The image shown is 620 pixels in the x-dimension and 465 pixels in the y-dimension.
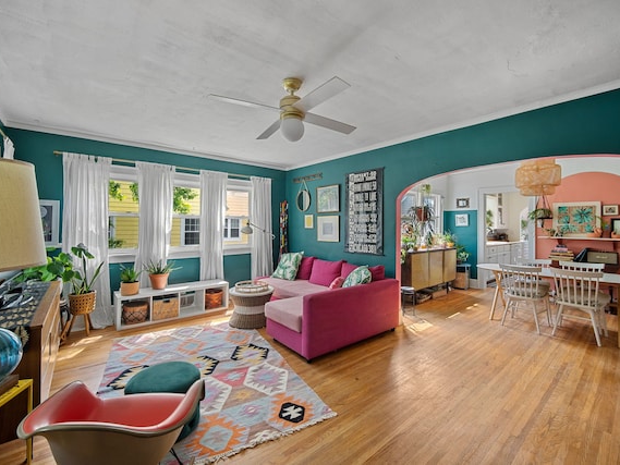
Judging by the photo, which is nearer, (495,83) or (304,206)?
(495,83)

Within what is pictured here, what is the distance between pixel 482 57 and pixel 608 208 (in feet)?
16.0

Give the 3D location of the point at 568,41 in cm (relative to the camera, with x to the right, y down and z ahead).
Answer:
(172, -127, 187)

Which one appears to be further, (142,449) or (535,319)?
(535,319)

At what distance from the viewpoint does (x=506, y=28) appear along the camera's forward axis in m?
1.76

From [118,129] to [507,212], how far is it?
371 inches

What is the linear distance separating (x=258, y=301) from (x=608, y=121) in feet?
13.4

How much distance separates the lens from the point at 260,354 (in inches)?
124

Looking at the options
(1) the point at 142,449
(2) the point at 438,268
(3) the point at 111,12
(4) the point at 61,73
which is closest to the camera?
(1) the point at 142,449

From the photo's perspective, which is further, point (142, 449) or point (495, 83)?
point (495, 83)

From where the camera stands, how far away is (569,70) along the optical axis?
2.21 m

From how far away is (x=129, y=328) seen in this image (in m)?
3.93

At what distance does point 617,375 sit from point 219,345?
402 centimetres

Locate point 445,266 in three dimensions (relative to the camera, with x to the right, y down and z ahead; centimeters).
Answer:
(280, 70, 587)

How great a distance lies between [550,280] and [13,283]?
25.7 ft

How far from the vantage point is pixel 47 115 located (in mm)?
3375

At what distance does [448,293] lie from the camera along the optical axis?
595 centimetres

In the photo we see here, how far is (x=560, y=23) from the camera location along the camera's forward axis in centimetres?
171

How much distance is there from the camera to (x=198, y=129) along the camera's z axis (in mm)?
3687

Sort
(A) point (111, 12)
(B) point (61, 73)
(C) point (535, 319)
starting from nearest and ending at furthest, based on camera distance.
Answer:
(A) point (111, 12) < (B) point (61, 73) < (C) point (535, 319)

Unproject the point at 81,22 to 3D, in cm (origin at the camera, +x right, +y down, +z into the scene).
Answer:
(-140, -129, 178)

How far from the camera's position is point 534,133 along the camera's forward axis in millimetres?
2826

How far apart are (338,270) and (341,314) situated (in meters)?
1.49
